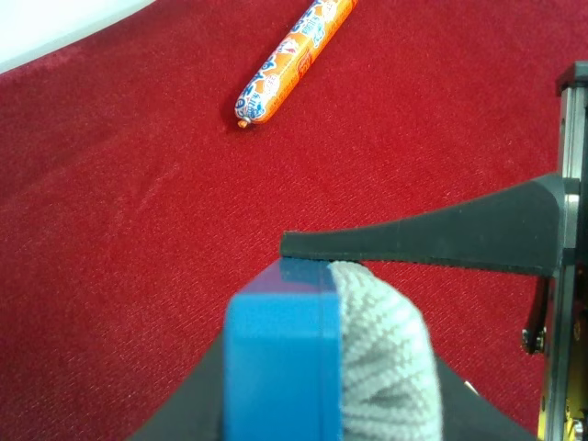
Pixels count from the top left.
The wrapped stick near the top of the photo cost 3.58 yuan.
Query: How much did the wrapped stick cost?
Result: 3.58 yuan
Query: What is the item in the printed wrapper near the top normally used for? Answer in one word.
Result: Eating
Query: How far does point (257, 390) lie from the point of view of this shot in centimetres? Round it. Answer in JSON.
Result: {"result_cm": 7}
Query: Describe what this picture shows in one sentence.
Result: A gripper holds a blue object and some whitish corded material above a red cloth, with a wrapped sausage stick lying further away.
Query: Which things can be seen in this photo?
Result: A wrapped sausage stick, a red cloth surface, black gripper fingers, a blue block-shaped object, a bundle of whitish cord and part of a white object.
